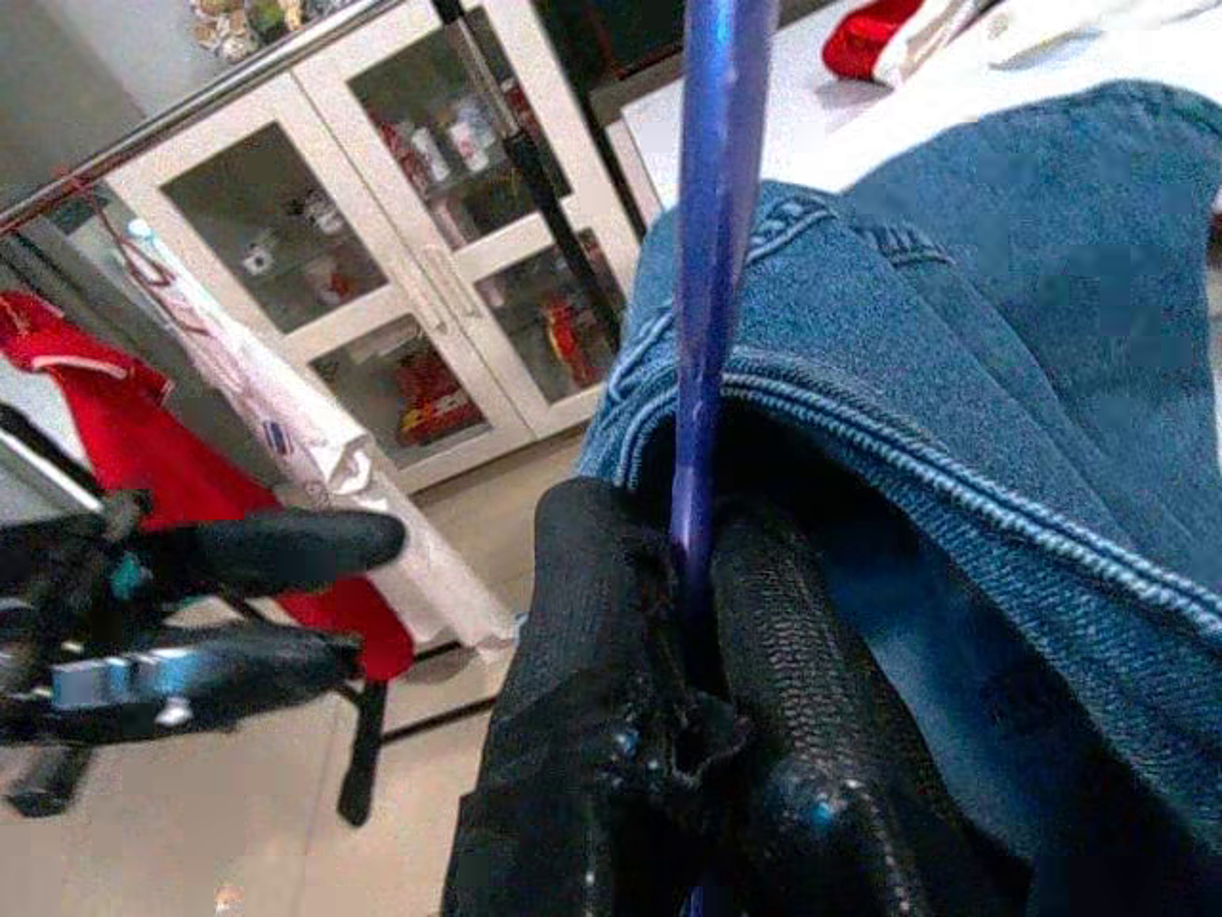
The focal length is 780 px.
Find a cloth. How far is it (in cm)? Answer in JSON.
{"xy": [312, 438], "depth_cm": 84.2}
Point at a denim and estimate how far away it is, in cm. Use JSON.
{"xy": [974, 323], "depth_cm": 13.7}
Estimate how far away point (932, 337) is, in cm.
11.6
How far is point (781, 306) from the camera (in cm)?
11.8
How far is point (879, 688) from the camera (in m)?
0.06
